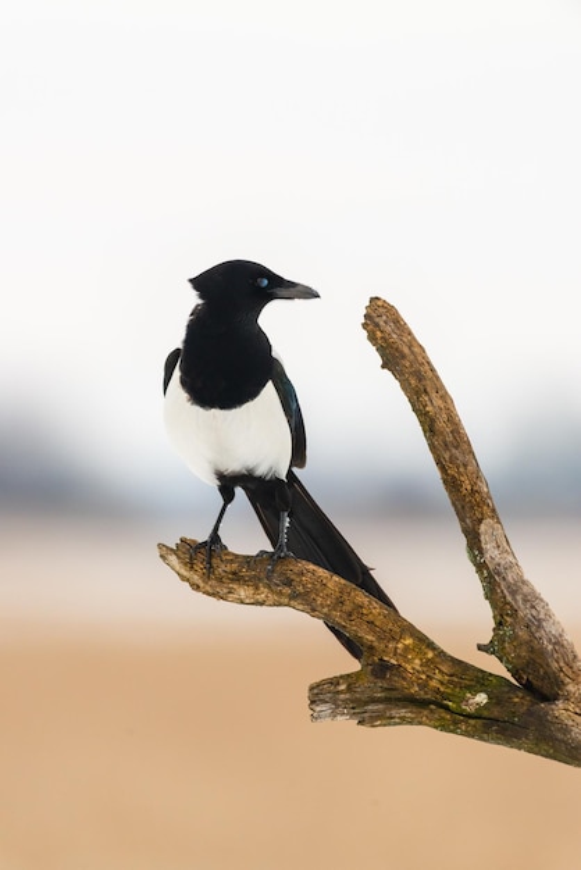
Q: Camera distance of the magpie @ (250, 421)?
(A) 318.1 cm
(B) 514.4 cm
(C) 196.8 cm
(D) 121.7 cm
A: (D)
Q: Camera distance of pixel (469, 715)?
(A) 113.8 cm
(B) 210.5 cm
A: (A)
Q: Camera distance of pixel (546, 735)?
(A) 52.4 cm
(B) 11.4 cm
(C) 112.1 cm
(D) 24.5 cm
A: (C)
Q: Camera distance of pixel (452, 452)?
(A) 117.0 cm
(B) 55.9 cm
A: (A)
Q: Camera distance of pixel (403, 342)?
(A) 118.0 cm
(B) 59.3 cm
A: (A)
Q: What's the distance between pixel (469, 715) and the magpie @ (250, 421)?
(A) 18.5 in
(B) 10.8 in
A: (B)
